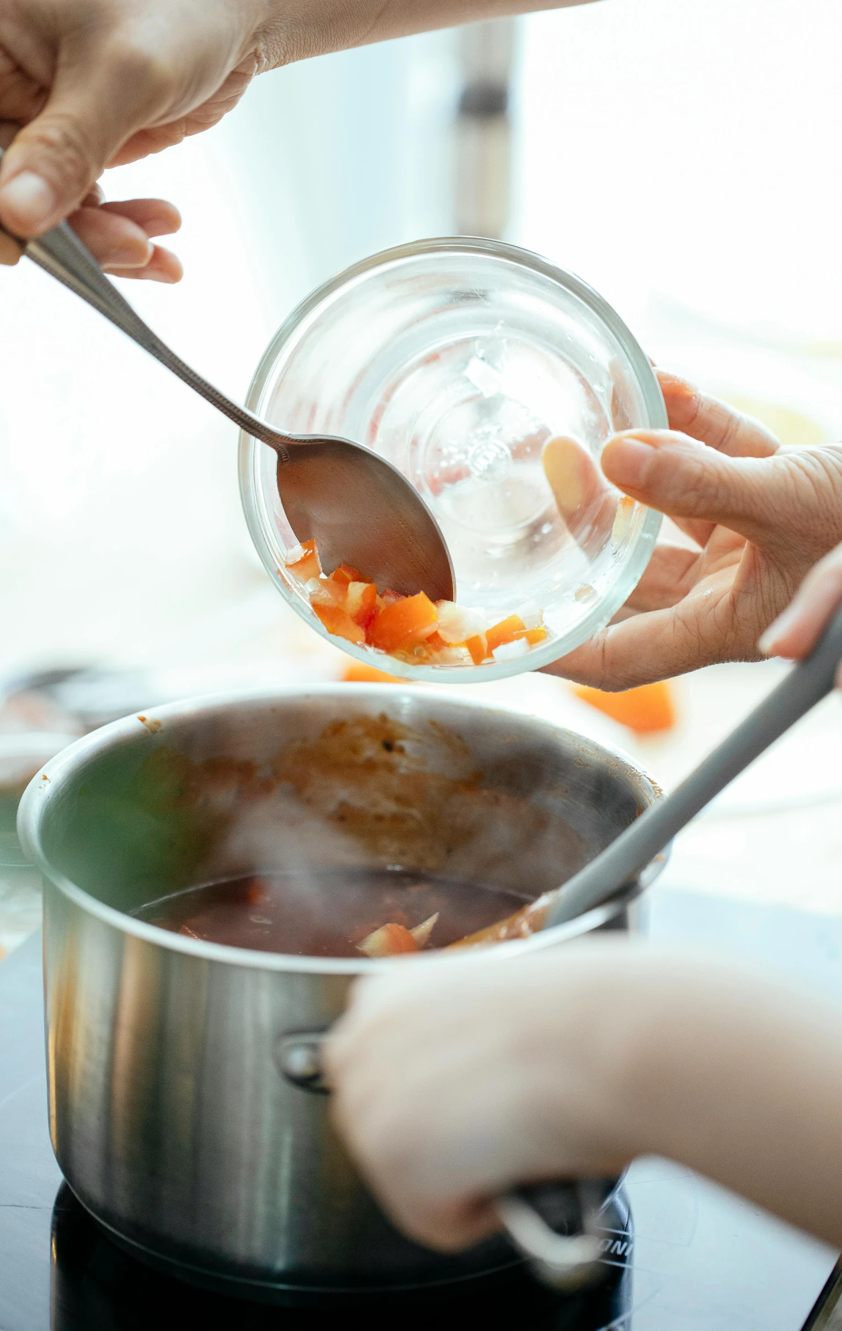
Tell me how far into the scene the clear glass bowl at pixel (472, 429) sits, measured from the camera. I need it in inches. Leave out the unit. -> 22.4
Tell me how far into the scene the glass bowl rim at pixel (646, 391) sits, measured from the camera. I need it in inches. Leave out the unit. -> 20.6
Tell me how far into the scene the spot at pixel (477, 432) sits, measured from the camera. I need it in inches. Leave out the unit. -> 22.4
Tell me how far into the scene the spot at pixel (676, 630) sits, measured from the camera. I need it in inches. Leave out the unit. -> 23.5
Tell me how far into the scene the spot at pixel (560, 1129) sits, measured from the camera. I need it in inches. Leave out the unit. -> 14.4
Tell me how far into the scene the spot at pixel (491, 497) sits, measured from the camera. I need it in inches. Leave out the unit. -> 22.5
